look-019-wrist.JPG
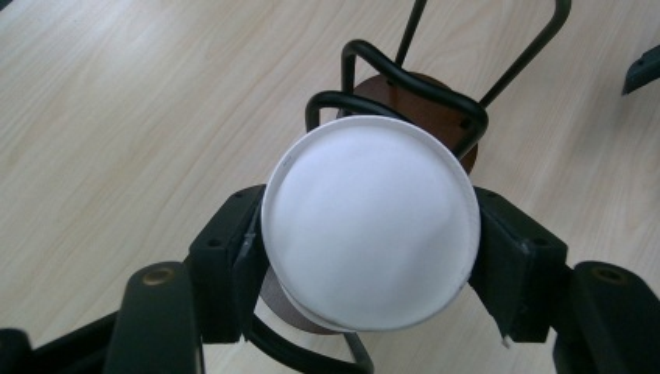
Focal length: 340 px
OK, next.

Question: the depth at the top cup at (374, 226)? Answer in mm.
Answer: 80

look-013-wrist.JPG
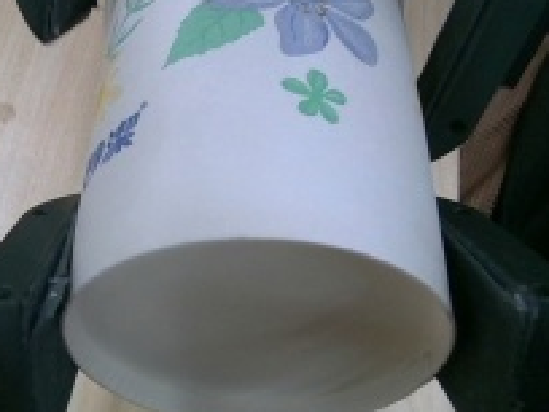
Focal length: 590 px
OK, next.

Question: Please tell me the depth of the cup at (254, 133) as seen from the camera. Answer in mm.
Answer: 65

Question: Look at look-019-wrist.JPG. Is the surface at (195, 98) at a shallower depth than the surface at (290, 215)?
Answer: No

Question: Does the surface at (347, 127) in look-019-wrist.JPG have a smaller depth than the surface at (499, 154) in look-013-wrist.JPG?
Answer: Yes

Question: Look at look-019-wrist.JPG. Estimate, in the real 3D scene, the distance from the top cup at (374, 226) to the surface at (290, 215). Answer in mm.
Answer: 20

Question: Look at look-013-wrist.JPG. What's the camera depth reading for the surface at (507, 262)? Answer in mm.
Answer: 73

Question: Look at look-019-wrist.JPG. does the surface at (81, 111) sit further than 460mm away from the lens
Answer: No

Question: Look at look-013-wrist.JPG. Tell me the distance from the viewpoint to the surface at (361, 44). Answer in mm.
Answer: 79

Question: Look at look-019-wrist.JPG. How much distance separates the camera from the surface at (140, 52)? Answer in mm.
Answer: 280

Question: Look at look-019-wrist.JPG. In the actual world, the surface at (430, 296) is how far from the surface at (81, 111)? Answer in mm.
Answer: 301

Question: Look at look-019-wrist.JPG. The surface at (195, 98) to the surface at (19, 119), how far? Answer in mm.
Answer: 137

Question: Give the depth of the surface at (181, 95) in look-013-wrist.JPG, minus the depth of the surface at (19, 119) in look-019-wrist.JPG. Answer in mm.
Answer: -194

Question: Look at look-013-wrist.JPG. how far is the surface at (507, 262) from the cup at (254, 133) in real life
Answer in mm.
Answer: 34

